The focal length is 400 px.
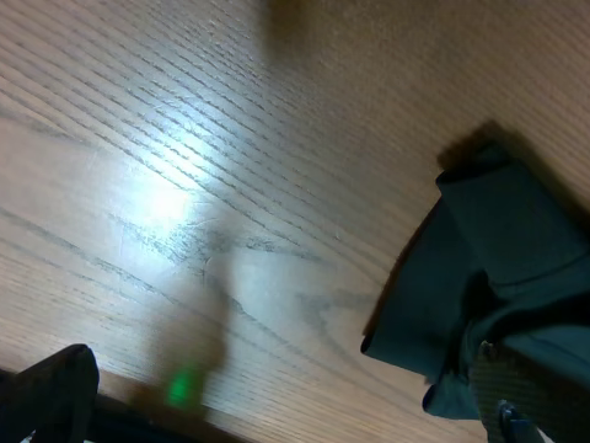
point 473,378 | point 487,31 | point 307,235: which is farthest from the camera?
point 307,235

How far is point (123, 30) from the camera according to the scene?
0.582 ft

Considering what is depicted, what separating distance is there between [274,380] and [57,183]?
198mm

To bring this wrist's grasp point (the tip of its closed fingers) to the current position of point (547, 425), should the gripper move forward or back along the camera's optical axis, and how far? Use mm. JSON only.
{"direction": "back", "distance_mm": 24}

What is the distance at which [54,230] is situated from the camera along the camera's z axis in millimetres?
227

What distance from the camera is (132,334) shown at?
0.27m

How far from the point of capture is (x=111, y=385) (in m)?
0.29

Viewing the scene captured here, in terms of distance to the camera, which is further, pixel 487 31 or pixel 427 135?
pixel 427 135

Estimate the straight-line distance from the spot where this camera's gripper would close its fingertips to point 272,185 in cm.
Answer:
13.4

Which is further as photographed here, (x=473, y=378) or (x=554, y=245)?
(x=554, y=245)

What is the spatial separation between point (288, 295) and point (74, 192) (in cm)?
13.9

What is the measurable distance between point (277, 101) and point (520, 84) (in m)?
0.12

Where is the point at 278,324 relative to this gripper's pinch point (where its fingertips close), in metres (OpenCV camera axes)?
(-0.008, 0.035, 0.172)

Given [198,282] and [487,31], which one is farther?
[198,282]

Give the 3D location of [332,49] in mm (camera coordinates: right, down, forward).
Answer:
(17, -79, 185)

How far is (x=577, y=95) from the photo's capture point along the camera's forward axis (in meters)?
0.20

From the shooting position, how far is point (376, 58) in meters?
0.19

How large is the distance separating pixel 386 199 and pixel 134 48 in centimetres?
14.8

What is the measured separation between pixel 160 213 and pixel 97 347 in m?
0.12

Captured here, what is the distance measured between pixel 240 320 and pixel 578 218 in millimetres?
213

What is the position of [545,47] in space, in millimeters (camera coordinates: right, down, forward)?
(116, -81, 187)

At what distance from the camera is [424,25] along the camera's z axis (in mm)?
181

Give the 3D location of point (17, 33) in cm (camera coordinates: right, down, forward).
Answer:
(-12.6, -8.5, 17.6)

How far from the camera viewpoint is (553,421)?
0.07 metres

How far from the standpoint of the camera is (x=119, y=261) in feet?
0.78

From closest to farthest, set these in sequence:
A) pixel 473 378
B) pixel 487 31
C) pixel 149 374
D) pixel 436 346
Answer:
pixel 473 378
pixel 487 31
pixel 436 346
pixel 149 374

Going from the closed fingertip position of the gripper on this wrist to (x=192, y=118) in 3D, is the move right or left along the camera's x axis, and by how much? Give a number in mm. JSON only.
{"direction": "left", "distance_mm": 48}
